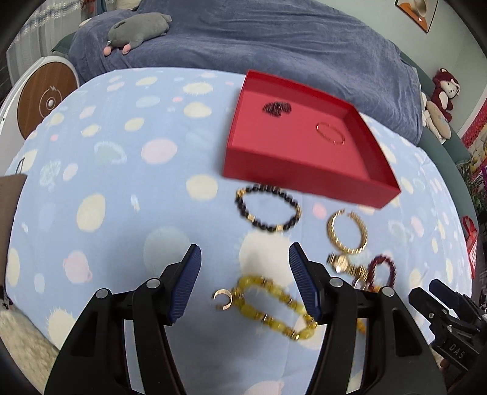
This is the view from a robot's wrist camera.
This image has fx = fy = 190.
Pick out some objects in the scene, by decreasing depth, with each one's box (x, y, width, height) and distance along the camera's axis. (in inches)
dark brown hair clip: [263, 101, 28, 16], 11.9 in
red box: [223, 70, 178, 138], 11.1 in
gold bangle: [327, 209, 41, 46], 7.5 in
gold wristwatch: [327, 254, 41, 30], 6.8 in

